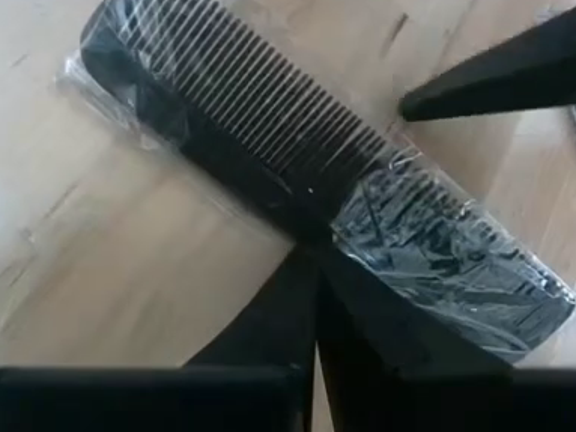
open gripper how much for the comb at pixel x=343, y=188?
About 29mm
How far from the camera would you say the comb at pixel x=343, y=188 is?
About 104mm
